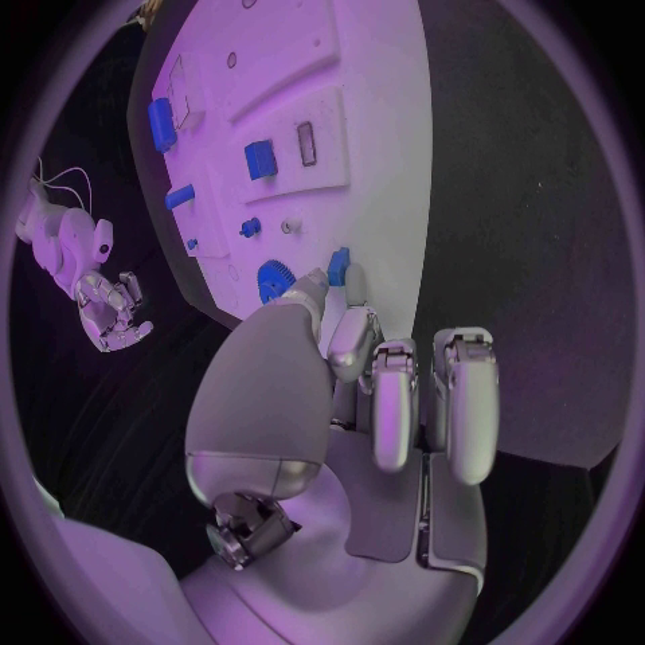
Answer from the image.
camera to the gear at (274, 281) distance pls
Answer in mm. Approximately 185 mm.
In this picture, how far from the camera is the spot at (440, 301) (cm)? It's 12.1 cm away.
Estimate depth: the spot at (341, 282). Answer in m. It's 0.136 m away.
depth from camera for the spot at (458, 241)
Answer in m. It's roughly 0.094 m from the lens.
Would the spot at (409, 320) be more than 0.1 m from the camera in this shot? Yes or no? Yes
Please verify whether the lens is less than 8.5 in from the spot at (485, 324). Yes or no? Yes
